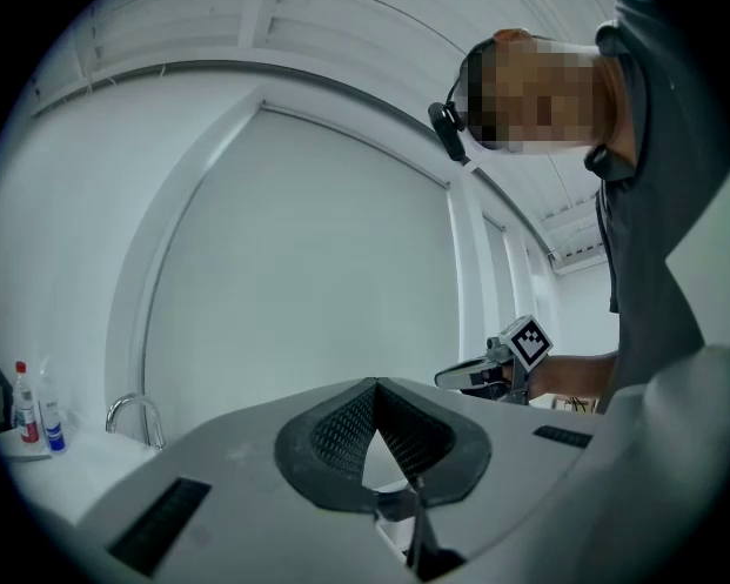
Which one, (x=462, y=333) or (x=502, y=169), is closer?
(x=462, y=333)

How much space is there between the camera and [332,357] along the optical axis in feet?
2.194

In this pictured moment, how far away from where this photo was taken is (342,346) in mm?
697

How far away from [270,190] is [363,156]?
649 millimetres

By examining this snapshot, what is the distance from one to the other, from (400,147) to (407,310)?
1155 mm

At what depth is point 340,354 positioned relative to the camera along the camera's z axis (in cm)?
68.5

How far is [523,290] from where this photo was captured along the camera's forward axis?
1433 millimetres

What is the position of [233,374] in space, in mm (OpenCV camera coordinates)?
(-459, 284, 506)

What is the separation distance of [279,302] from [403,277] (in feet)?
1.969

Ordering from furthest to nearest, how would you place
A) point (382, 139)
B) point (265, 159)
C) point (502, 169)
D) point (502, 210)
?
point (502, 210), point (502, 169), point (382, 139), point (265, 159)

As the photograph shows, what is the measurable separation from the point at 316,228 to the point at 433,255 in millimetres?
702

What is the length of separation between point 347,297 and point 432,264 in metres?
0.582

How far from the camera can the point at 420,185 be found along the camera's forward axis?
1.162 meters

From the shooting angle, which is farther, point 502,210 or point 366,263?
point 502,210

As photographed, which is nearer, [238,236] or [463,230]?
[238,236]

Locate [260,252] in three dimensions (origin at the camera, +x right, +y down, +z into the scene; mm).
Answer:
(-408, -156, 631)

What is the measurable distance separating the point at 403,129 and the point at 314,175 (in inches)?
29.20

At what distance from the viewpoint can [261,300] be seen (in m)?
0.602

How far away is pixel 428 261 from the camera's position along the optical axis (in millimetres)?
1014

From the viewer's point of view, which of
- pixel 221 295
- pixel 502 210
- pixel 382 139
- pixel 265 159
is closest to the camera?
pixel 221 295

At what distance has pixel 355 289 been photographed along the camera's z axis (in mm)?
773

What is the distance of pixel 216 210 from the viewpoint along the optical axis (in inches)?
22.60

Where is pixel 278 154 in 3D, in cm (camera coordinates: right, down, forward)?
(-45.3, -71.0, 73.4)
